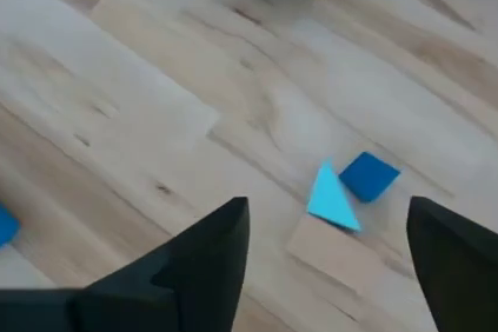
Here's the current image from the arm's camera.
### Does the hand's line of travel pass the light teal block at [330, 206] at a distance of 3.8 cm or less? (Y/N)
N

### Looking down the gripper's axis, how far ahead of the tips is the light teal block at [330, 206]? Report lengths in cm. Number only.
13.6

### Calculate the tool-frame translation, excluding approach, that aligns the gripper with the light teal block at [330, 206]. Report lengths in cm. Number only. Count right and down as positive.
(1.2, 7.4)

